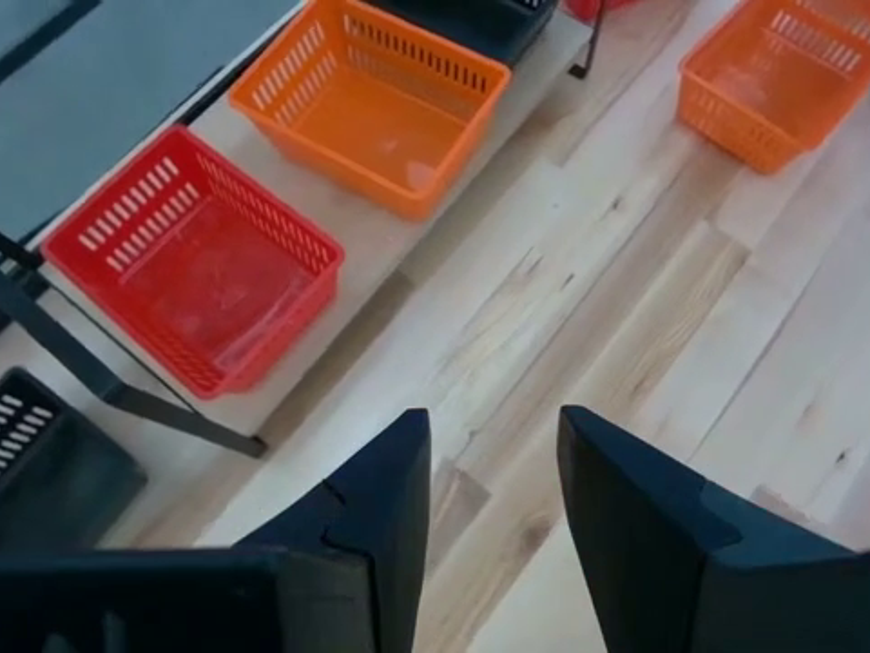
Input: In an unaltered print of this photo, which half, right or left, should you tell a friend to check for the part of the black basket at (24, 487)?
Output: Left
Input: Want the red basket at (205, 265) farther from the image centre? Push it from which side, right or left?
Output: Right
